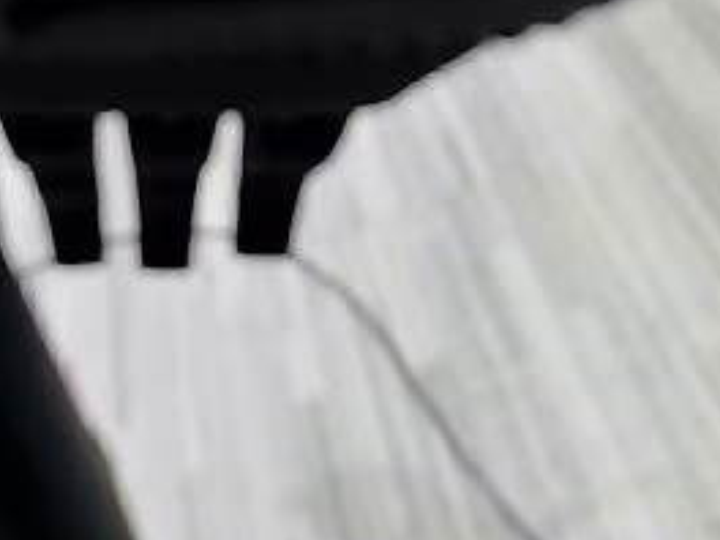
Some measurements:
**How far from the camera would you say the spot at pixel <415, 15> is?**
65 mm

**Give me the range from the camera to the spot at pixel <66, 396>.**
67 mm

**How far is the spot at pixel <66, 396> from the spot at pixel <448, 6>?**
44 mm

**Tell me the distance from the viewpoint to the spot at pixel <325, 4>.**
62 mm

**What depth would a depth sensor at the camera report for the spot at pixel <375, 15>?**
64 mm

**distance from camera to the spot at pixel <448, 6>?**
65 mm

